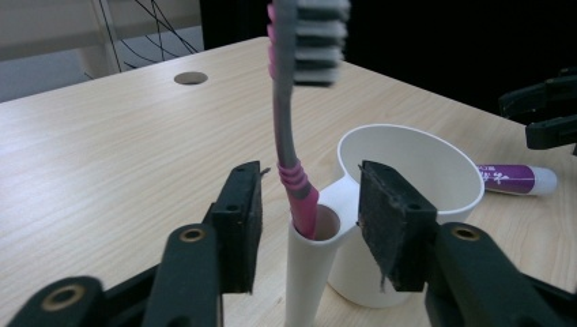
> What is the depth value of the spot at pixel (539, 124)? Round it.
10 in
> How far apart, point to point, are the spot at pixel (64, 124) and the spot at pixel (358, 288)? Round it.
14 in
> Which one is less deep in the scene, the spot at pixel (64, 124) or the spot at pixel (309, 97)?
the spot at pixel (64, 124)
> Does the spot at pixel (42, 52) lie farther from the camera than the spot at pixel (426, 217)? Reply YES or NO.
YES
> What's the depth of the spot at pixel (358, 288) in this frame? Round it.
7 in
> Can you tell how far the spot at pixel (177, 135) is from the camera? Round it.
13 in
